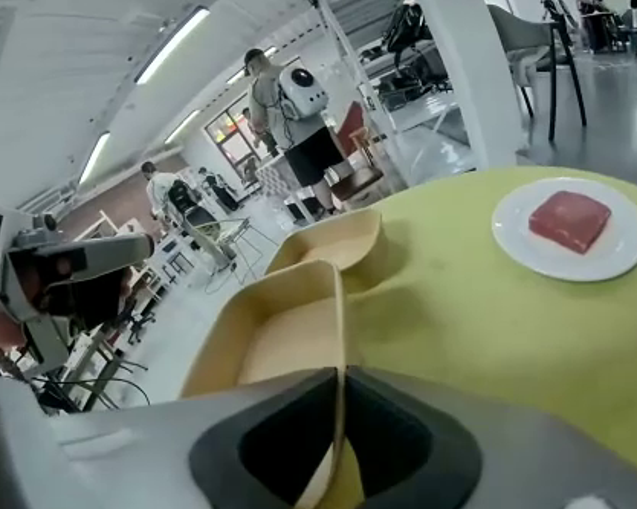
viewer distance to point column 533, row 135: 0.9 m
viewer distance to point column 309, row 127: 1.7 m
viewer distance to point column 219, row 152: 4.8 m
